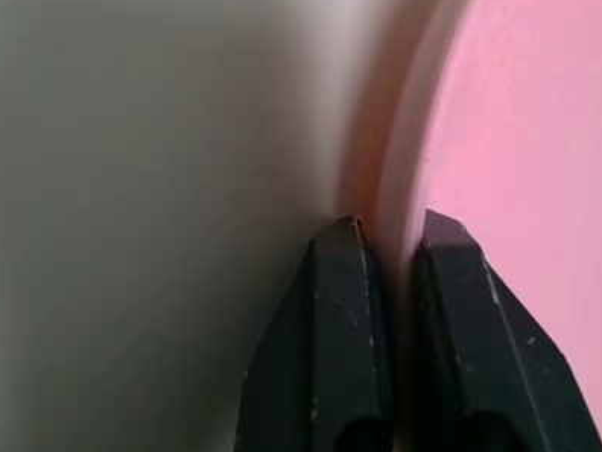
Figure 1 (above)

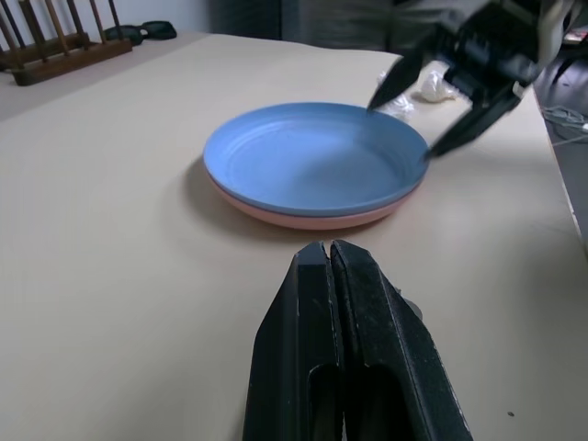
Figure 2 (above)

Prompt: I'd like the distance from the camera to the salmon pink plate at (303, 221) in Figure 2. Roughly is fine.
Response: 242mm

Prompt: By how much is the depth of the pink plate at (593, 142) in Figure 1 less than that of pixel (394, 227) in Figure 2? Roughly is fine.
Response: 126mm

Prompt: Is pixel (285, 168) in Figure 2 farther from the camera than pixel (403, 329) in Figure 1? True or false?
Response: true

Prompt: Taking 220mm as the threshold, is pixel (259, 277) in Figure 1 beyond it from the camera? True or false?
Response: false

